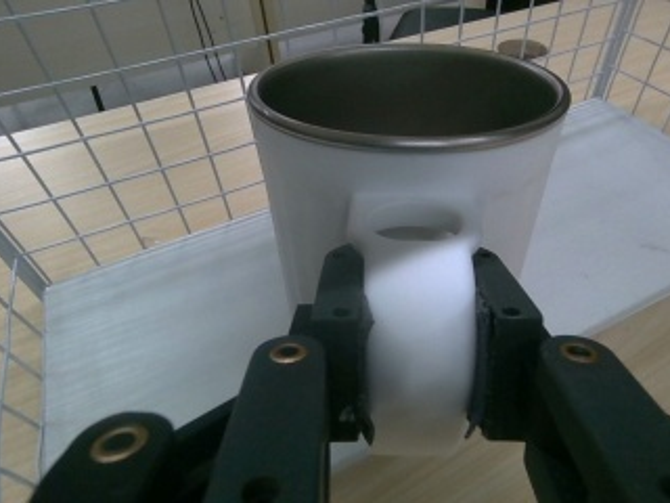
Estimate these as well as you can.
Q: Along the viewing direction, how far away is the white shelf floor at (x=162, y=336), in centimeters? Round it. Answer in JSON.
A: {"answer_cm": 22}
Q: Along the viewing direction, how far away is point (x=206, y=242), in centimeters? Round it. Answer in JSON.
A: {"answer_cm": 26}
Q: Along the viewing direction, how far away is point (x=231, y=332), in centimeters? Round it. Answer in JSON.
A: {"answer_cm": 22}
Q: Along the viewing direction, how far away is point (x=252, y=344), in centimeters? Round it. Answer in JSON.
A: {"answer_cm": 21}
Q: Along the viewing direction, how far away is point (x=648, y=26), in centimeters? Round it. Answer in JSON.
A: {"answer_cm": 45}
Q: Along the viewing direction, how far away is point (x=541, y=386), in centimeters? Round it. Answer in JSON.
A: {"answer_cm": 7}
